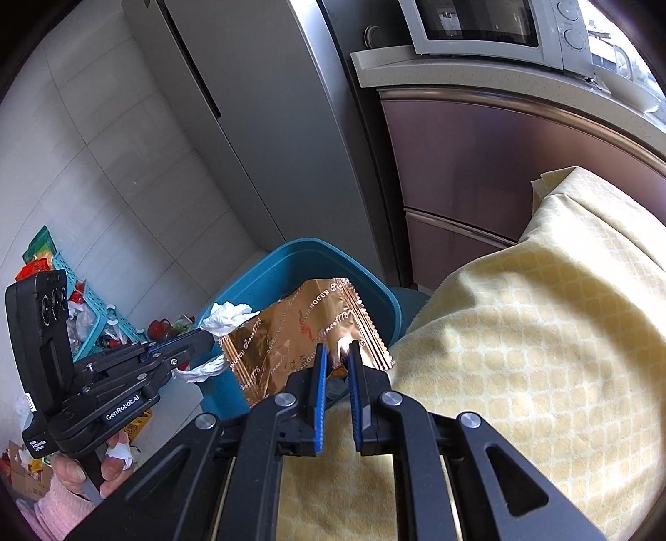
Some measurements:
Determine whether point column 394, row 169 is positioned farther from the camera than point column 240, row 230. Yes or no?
No
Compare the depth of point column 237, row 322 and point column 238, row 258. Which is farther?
Point column 238, row 258
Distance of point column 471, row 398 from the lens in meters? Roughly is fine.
0.10m
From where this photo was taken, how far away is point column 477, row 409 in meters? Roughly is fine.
0.09m
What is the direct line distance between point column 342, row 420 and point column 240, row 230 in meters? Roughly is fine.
1.36m
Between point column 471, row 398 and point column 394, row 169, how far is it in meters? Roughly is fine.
0.63m
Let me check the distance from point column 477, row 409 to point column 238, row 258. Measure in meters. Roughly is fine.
1.43m
